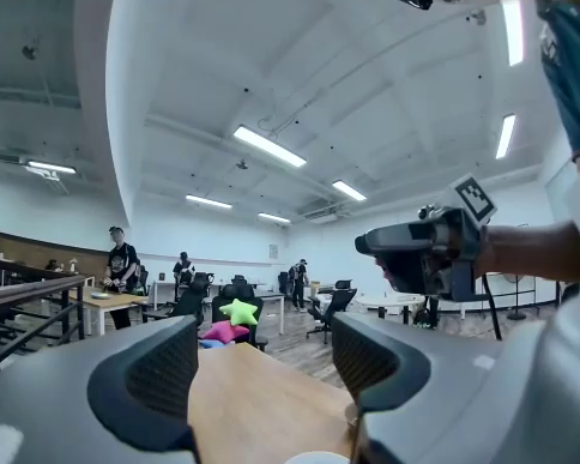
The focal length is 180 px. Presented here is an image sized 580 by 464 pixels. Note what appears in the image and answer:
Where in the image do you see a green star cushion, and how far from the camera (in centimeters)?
(239,312), 151.7 centimeters

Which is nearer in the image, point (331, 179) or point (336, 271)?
point (331, 179)

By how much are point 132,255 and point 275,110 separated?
3.290 meters

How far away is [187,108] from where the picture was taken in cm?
240.2

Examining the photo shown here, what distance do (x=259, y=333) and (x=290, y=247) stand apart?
13.183 ft

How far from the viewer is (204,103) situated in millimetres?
2393

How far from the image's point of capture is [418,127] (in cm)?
309.3

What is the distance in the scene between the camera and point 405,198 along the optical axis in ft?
14.776

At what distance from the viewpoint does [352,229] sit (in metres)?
5.803

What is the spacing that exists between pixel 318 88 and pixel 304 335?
429.5 cm

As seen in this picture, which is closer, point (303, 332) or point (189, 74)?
point (189, 74)

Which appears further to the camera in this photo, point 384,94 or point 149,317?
point 384,94

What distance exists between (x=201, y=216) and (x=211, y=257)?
1438 mm

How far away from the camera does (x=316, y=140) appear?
11.706ft

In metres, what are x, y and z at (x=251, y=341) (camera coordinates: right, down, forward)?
(-0.341, 1.015, 1.489)

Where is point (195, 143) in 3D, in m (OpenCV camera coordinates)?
(-1.780, -1.728, 2.966)

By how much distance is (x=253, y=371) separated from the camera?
616 millimetres

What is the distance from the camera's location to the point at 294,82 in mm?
2222
